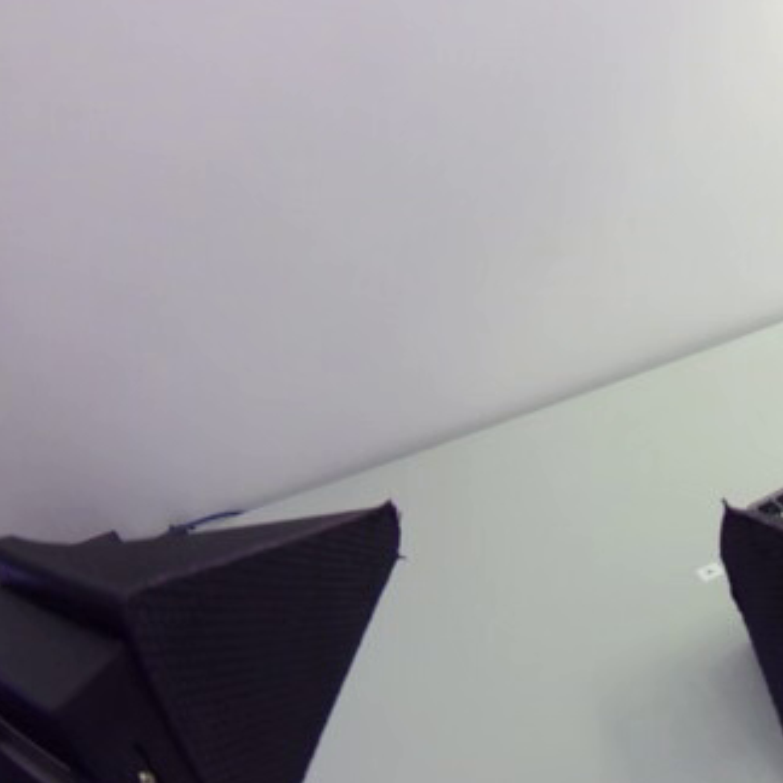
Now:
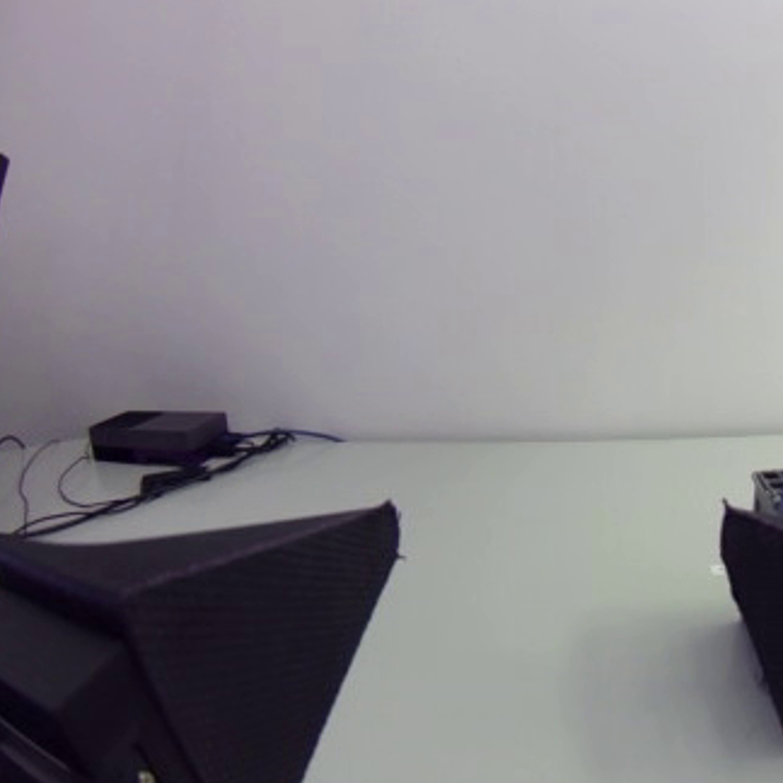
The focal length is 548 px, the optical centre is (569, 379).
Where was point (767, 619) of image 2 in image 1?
on the gripper
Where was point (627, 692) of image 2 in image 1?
[682, 773]
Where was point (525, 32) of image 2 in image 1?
out of view
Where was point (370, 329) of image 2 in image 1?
[227, 384]
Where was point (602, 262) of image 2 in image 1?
[460, 226]
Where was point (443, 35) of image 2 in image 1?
[211, 16]
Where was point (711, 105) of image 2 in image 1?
[545, 13]
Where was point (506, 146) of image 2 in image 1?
[313, 125]
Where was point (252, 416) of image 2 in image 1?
[144, 518]
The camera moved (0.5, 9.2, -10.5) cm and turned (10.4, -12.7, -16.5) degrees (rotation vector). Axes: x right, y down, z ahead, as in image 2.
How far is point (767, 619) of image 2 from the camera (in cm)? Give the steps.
Match in image 1: it moves with the camera, so can't triangulate
Estimated depth ≈ 8.4 cm
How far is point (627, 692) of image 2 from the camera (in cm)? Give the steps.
Match in image 1: (682, 773)
Lens distortion: too large to triangulate
Estimated depth ≈ 30.0 cm
